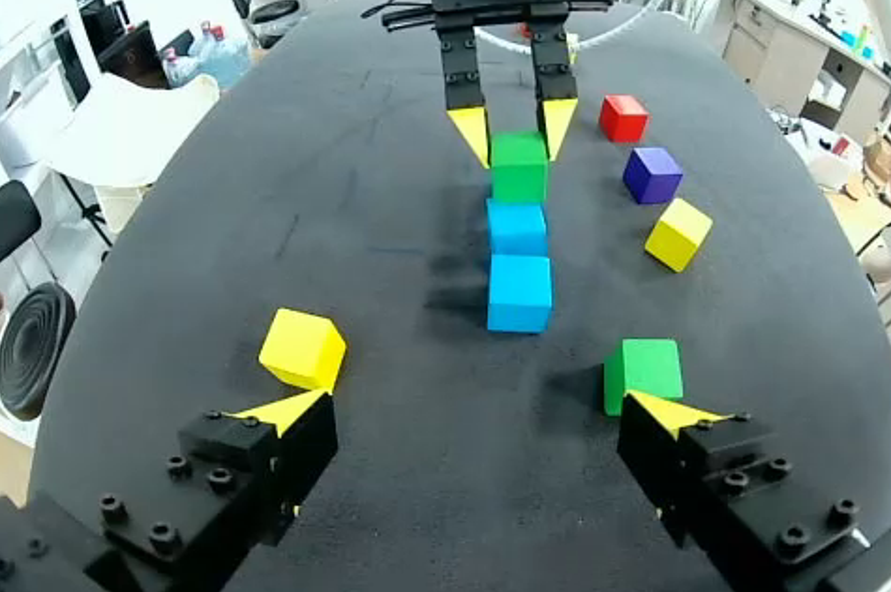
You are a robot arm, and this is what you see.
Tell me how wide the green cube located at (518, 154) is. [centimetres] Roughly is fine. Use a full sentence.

The green cube located at (518, 154) is roughly 3 cm across.

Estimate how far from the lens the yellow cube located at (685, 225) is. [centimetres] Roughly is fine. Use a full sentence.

The camera's distance to the yellow cube located at (685, 225) comes out to 22 cm.

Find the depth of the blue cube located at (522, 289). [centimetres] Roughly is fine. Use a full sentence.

The blue cube located at (522, 289) is at a depth of 19 cm.

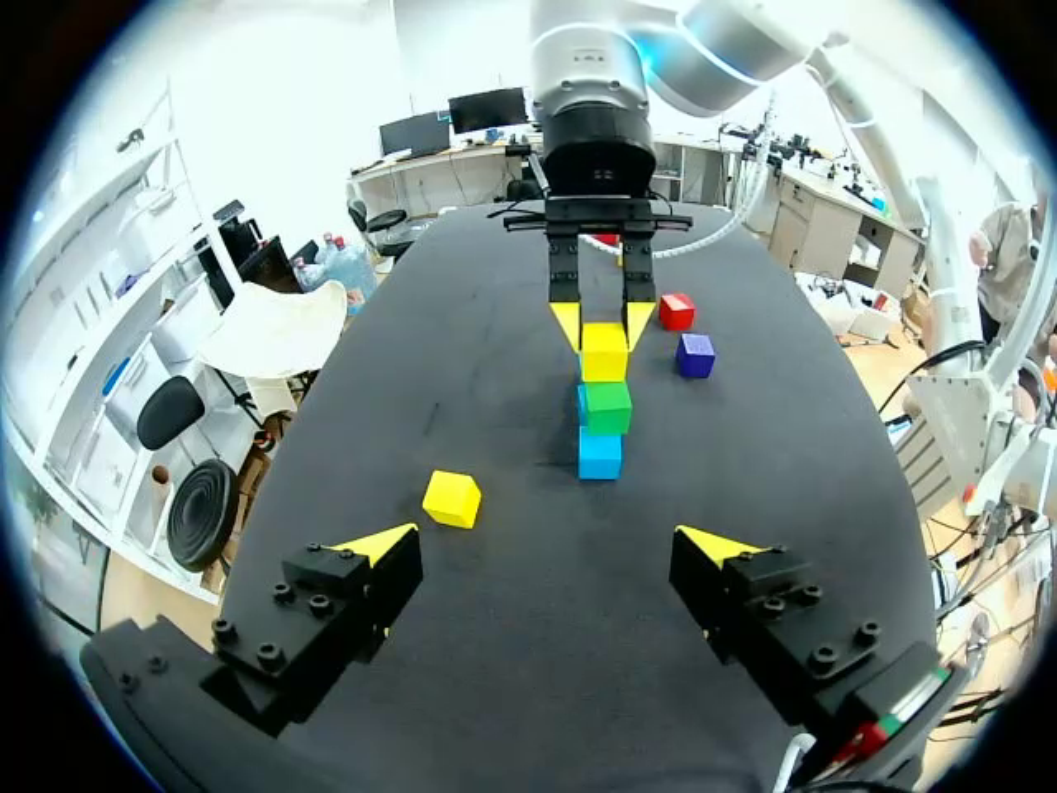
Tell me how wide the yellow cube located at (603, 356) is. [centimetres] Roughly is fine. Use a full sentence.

The yellow cube located at (603, 356) is roughly 3 cm across.

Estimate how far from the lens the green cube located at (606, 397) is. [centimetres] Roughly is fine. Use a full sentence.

The camera's distance to the green cube located at (606, 397) comes out to 24 cm.

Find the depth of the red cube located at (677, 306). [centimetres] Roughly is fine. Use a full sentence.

The red cube located at (677, 306) is at a depth of 35 cm.

